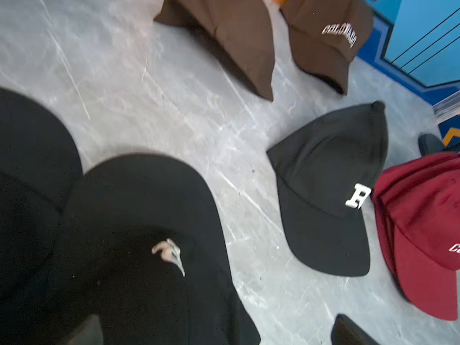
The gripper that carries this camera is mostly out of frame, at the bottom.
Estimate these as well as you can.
the black cap at [328, 160] distance from viewpoint (centimetres)	33.0
lateral correction for the red cap at [438, 204]	right
the black cap at [328, 160] left-right offset from the gripper axis (centimetres)	right: 15.3
